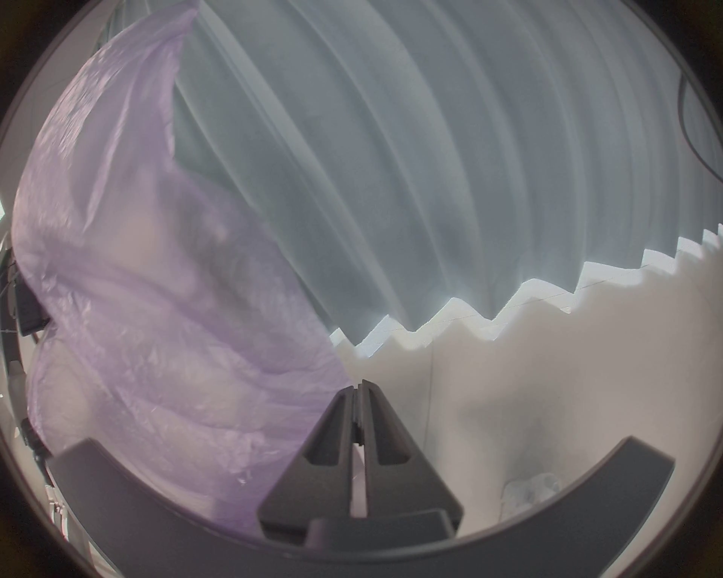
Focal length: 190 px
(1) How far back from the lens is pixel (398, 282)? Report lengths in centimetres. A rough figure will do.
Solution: 46 cm.
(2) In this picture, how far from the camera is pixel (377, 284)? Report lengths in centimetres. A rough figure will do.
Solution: 47 cm.
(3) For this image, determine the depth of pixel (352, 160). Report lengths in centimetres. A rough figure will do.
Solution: 33 cm.
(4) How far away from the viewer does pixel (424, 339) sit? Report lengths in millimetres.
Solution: 468 mm.
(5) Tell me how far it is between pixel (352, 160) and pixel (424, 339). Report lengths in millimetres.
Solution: 435 mm.
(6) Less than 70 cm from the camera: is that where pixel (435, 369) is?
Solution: Yes.
